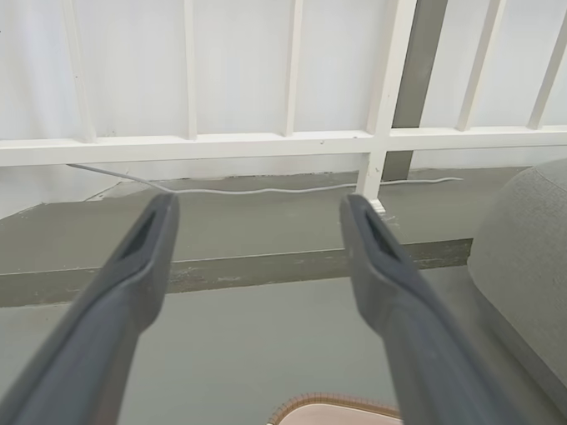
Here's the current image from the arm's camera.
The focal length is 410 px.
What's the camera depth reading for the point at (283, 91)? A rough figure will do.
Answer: 101 cm
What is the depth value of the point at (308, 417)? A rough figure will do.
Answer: 47 cm
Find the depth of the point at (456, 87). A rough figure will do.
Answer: 106 cm
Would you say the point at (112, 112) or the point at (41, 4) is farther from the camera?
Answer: The point at (112, 112)
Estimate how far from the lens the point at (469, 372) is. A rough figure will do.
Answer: 7 cm
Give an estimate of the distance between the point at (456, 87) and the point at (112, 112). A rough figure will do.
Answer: 86 cm
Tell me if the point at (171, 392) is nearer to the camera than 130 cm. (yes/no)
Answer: Yes
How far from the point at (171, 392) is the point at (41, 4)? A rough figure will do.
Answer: 73 cm
